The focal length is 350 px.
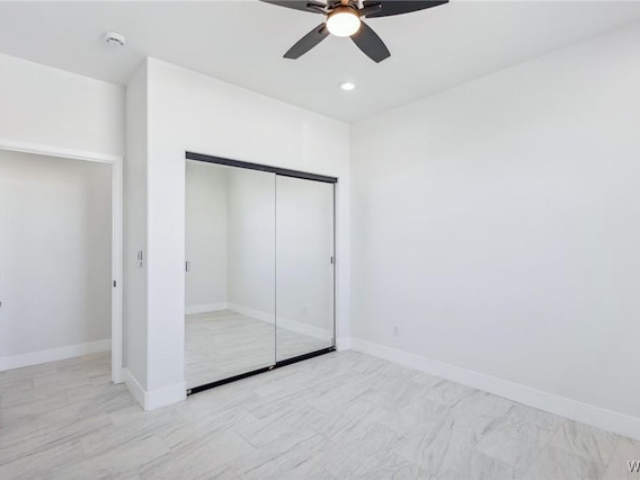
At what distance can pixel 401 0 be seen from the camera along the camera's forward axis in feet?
5.92

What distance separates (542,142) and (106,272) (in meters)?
5.01

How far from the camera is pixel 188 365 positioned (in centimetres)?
325

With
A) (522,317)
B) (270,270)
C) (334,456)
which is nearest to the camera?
(334,456)

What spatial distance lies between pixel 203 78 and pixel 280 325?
8.64ft

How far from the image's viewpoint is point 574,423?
2623 mm

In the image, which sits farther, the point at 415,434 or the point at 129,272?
the point at 129,272

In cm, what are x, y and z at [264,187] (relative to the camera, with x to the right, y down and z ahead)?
(-60, -57, 387)

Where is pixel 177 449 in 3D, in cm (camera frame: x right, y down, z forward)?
(-94, 139, 237)

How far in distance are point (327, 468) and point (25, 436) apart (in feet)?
7.06

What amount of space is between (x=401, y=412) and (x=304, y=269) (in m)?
1.97

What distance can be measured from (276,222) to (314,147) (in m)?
1.03

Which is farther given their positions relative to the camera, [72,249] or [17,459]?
[72,249]

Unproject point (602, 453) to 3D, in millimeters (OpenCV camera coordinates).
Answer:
(1852, 1399, 2258)

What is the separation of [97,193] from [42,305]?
1.44m

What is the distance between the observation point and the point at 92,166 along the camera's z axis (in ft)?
14.6

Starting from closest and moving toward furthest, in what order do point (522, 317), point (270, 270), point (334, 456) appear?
point (334, 456), point (522, 317), point (270, 270)

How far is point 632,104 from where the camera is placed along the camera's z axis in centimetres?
244

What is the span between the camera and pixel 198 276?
3.44 meters

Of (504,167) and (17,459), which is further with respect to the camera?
(504,167)

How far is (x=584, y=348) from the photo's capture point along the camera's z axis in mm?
2640

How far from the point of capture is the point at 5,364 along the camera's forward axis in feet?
12.6

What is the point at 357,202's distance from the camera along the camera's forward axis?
4.49m
